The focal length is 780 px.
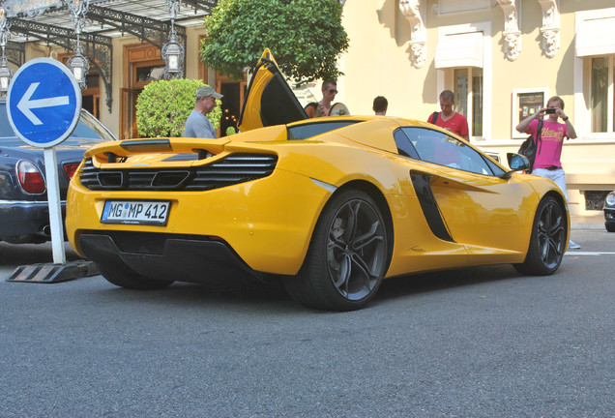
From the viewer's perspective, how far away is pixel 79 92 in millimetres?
6020

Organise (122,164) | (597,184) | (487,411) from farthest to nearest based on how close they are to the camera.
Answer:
1. (597,184)
2. (122,164)
3. (487,411)

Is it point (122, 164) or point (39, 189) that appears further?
point (39, 189)

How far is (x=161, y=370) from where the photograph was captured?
10.2ft

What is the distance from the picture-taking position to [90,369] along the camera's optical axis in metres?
3.12

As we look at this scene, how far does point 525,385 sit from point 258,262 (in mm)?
1616

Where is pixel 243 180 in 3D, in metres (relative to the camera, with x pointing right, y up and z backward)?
(-0.33, 0.15, -4.08)

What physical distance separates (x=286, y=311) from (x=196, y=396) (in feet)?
5.53

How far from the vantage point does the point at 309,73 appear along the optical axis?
17.4 m

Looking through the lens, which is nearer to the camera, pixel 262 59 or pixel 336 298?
pixel 336 298

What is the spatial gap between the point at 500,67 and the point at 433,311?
15.4 meters

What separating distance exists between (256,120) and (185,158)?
1762mm

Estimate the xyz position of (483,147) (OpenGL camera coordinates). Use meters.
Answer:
(4.18, 1.46, -18.59)

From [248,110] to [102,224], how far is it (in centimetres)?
183

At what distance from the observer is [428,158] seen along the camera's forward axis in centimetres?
527

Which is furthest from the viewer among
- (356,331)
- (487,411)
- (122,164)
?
(122,164)

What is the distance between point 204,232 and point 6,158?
3242 millimetres

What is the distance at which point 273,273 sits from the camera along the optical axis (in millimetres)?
4117

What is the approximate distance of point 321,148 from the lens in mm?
4309

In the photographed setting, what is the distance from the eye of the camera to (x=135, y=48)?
28.6 m

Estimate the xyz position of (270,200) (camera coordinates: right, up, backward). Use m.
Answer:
(-0.19, 0.04, -4.01)

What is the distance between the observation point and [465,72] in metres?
19.6

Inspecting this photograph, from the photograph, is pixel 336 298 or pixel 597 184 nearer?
pixel 336 298
